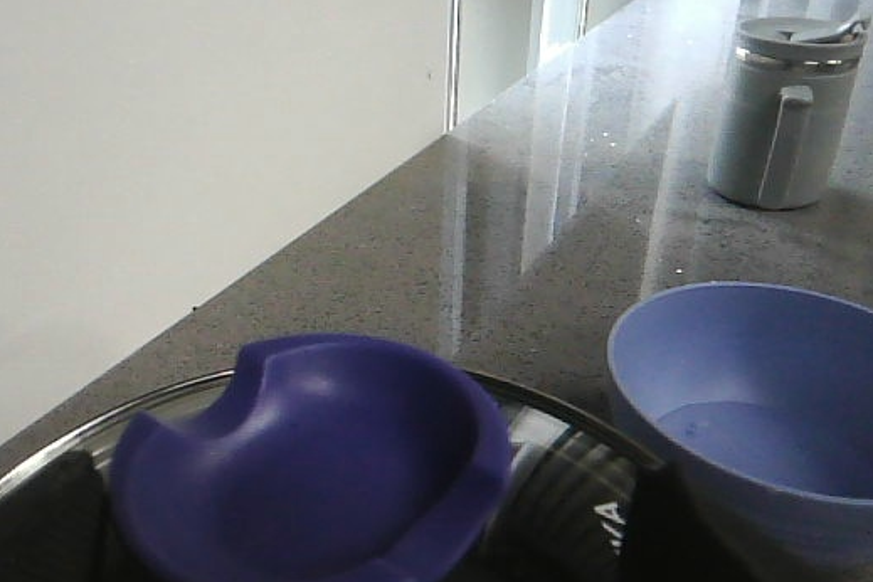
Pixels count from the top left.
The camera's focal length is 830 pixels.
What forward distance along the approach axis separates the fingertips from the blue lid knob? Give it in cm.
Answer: 1.8 centimetres
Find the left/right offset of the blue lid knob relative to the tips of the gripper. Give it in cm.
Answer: left by 0.9 centimetres
